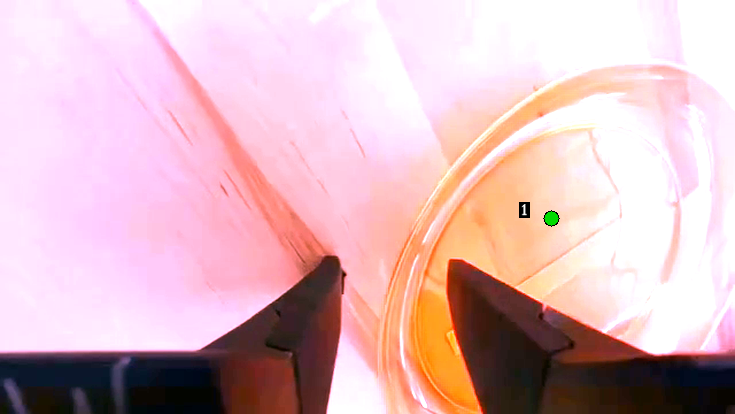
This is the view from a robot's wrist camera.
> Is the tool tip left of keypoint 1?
Yes.
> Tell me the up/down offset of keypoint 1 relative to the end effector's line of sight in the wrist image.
0.6 cm up.
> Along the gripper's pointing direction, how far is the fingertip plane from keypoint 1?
2.7 cm.
